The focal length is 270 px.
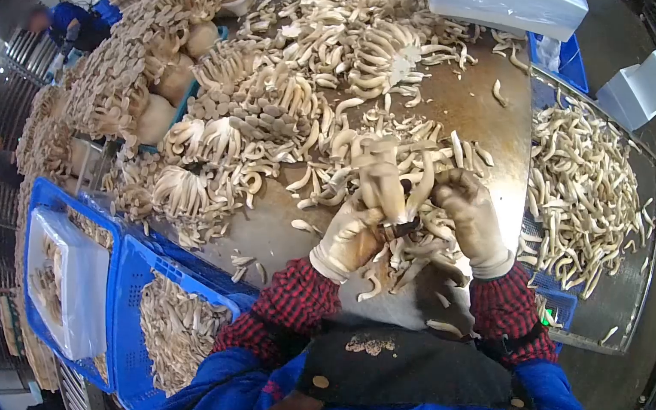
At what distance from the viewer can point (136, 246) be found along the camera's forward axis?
0.501 m

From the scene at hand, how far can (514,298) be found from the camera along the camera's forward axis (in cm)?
25.5

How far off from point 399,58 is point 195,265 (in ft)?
2.238

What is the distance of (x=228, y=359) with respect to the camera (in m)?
0.248

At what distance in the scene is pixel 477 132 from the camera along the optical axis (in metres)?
0.501

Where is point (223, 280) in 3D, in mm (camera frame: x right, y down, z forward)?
(-250, 181, 581)

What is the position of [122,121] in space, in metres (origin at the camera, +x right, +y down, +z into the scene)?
(-0.445, -0.171, 0.419)

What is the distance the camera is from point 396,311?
47.0cm

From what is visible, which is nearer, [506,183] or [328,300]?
[328,300]

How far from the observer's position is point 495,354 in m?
0.264

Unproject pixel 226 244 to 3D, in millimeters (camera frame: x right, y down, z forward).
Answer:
(-240, 94, 590)

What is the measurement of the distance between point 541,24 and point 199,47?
924 millimetres

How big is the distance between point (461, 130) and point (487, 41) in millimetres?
337

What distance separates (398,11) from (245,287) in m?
0.804

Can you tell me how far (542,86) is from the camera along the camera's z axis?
1.945 feet

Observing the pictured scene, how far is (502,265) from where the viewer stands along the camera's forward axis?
0.876 ft

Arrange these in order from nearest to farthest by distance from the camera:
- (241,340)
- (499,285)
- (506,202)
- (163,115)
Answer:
1. (499,285)
2. (241,340)
3. (506,202)
4. (163,115)

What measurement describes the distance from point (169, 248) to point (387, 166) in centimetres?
61.5

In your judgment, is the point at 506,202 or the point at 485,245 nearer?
the point at 485,245

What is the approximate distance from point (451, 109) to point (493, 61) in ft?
0.740

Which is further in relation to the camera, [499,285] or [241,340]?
[241,340]

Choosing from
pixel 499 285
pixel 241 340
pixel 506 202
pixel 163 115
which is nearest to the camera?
pixel 499 285

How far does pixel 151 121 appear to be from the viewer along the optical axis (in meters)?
0.564
